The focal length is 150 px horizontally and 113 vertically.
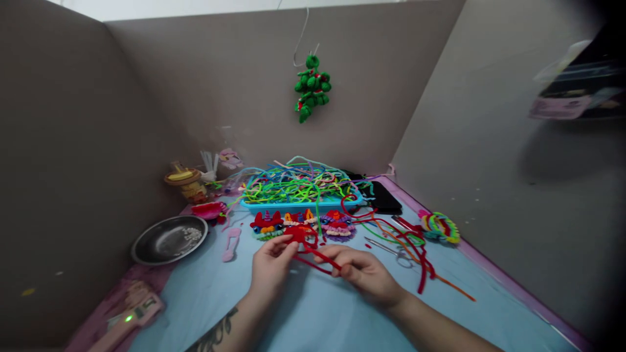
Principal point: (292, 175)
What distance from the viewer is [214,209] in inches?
17.31

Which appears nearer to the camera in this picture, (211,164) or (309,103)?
(309,103)

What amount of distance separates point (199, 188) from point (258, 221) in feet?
0.760

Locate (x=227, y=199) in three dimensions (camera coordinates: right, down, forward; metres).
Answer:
(-0.233, 0.112, 0.548)

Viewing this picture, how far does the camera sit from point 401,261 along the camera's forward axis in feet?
1.112

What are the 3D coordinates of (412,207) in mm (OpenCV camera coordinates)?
(382, 132, 491)

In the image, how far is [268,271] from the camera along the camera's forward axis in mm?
250

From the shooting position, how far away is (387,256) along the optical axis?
1.149 feet

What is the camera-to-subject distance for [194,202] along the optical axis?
1.616 ft

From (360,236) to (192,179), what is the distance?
499mm

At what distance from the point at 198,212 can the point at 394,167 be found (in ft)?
2.267

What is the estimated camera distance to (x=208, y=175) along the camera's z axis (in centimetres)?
57.2

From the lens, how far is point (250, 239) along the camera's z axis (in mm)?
399

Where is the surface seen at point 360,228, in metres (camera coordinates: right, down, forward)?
(0.182, 0.191, 0.417)

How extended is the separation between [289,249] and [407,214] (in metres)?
0.389

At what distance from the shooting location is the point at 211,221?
440mm

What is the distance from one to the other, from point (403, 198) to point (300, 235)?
1.418 feet

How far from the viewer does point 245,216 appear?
48.0cm

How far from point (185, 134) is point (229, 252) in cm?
55.6
